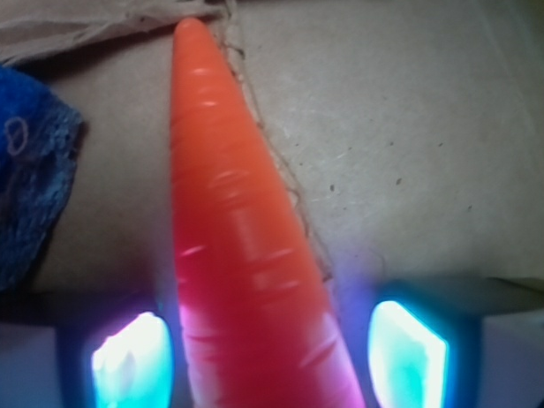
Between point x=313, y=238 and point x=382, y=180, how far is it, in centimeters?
Close to 2.0 centimeters.
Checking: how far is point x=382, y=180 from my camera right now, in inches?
Looks like 2.6 inches.
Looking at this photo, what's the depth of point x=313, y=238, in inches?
Its depth is about 2.5 inches.
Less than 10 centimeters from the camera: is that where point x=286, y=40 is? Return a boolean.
true
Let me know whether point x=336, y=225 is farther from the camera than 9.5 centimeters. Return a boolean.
false
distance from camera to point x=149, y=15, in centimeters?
The camera is 5.6 centimeters from point x=149, y=15.
